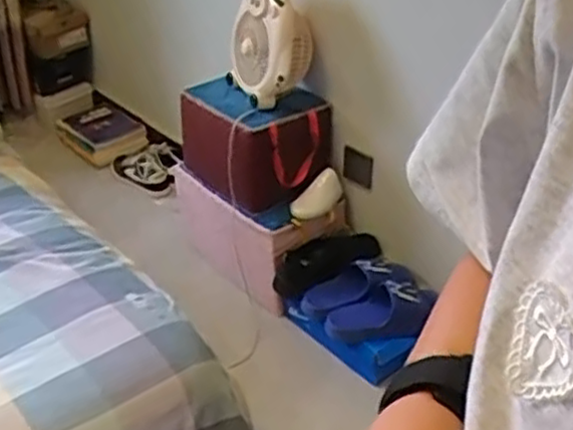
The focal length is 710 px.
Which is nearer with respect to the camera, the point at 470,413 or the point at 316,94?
the point at 470,413

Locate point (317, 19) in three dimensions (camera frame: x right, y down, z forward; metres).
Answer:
(0.068, -0.431, 1.585)

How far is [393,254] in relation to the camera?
169.0cm

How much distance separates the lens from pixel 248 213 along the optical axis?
1655 millimetres

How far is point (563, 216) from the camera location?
0.259 m

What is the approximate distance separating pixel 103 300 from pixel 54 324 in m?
0.085

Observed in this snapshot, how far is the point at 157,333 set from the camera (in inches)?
43.51

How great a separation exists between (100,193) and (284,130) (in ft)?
2.302

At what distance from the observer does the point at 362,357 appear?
1.469 metres

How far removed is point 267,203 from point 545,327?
56.96 inches

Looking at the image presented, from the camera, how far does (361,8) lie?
1.752 m

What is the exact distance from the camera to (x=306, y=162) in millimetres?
1629

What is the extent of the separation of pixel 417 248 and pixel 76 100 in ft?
4.067

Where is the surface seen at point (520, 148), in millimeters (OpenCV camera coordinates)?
(101, -29, 314)

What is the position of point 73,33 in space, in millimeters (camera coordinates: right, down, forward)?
(-664, -565, 2205)

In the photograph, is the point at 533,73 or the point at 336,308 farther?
the point at 336,308

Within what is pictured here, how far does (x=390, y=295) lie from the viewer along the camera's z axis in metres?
1.547

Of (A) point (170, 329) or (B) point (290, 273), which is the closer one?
(A) point (170, 329)

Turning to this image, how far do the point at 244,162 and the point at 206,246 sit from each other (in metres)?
0.283

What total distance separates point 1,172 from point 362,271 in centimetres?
79.2

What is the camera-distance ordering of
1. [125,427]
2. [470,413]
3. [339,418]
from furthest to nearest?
[339,418]
[125,427]
[470,413]

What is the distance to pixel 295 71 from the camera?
5.020 ft

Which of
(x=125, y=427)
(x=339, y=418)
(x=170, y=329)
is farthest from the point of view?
(x=339, y=418)
